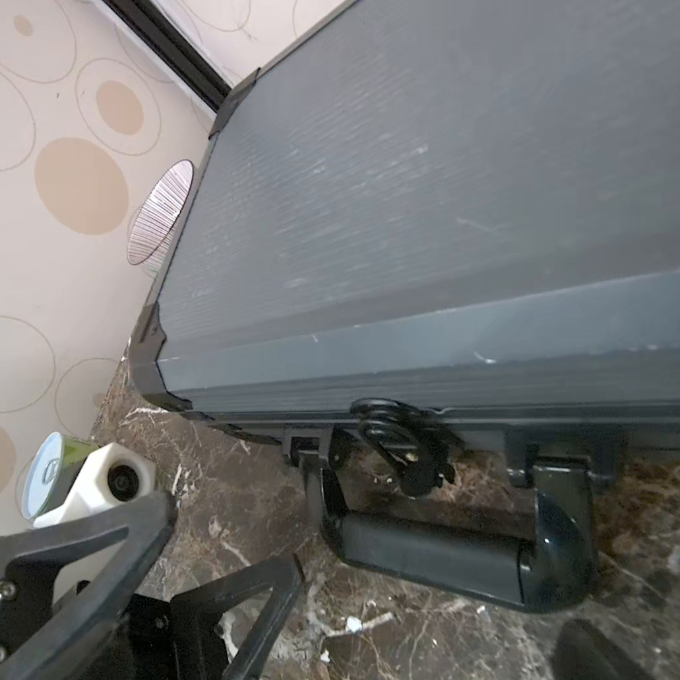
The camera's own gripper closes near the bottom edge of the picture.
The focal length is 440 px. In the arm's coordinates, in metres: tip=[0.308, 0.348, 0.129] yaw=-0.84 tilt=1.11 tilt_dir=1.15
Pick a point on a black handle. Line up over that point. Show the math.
Black handle: pixel (535, 575)
Spot straight below the gripper: (529, 650)
Error right in the picture ≈ 0.014 m
Error up in the picture ≈ 0.022 m
Picture right, in the arm's axes = (cos(yaw), sin(yaw)) = (cos(-0.84), sin(-0.84)) = (0.667, -0.745)
Picture up, in the arm's axes = (-sin(yaw), cos(yaw)) = (0.745, 0.667)
Move = error right × picture right + error up × picture up = 0.014 × (0.667, -0.745) + 0.022 × (0.745, 0.667) = (0.026, 0.004) m
New position = tip + move = (0.308, 0.348) + (0.026, 0.004) = (0.334, 0.352) m
Distance to move = √(0.026² + 0.004²) = 0.026 m
Lined up before moving (within 0.02 m)? 0.026 ≥ 0.02, so no
